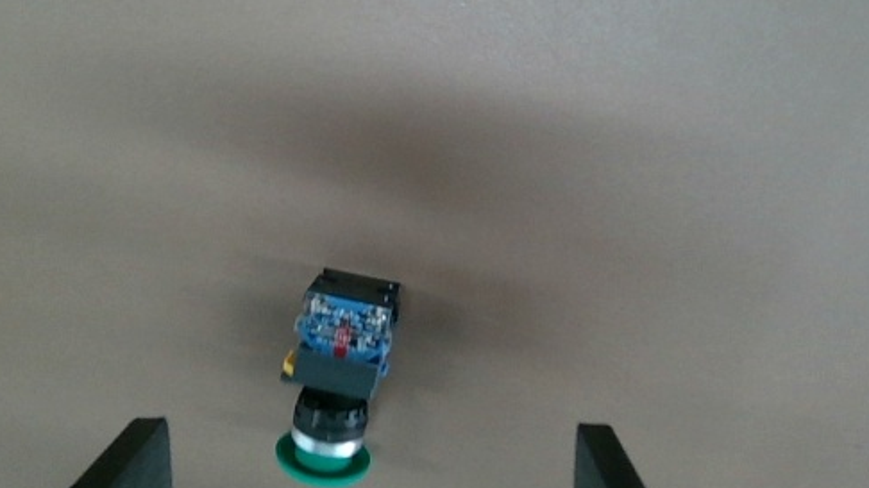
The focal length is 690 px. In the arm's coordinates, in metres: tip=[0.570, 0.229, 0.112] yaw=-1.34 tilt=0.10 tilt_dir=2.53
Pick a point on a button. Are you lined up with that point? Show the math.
Button: pixel (337, 372)
Going straight down, the gripper lands at: (417, 285)
Gap right in the image ≈ -0.028 m
Gap up in the image ≈ -0.025 m
Image right, in the arm's axes = (cos(yaw), sin(yaw)) = (cos(-1.34), sin(-1.34)) = (0.229, -0.973)
Image up, in the arm's axes = (-sin(yaw), cos(yaw)) = (0.973, 0.229)
Move = gap right × image right + gap up × image up = -0.028 × (0.229, -0.973) + (-0.025) × (0.973, 0.229) = (-0.031, 0.022) m
Goal = tip + move = (0.570, 0.229) + (-0.031, 0.022) = (0.539, 0.251) m
Distance to move = √((-0.031)² + 0.022²) = 0.038 m
Lined up (within 0.02 m)? 0.038 ≥ 0.02, so no
